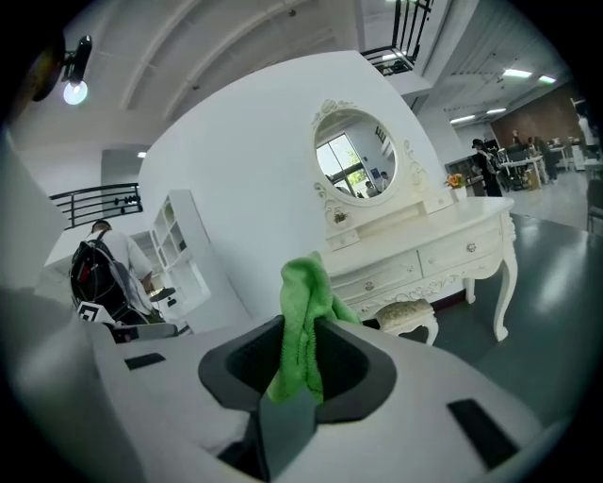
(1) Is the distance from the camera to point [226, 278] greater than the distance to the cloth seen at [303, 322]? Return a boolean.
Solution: true
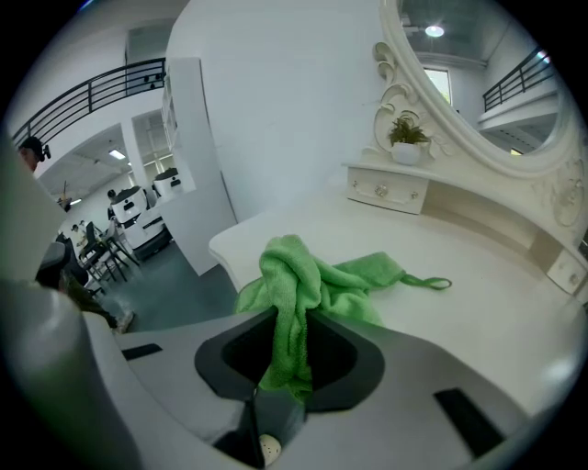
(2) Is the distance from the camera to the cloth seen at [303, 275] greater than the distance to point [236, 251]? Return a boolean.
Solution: false
